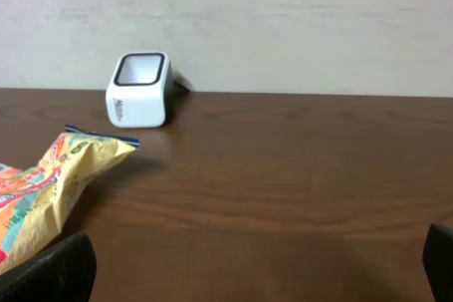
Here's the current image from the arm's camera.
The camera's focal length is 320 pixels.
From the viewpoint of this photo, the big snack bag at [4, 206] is 11 inches away.
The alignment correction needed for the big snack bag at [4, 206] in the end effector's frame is 9 inches to the left and 4 inches down.
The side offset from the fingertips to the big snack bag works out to 9 inches to the left.
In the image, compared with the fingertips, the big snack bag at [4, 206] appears higher.
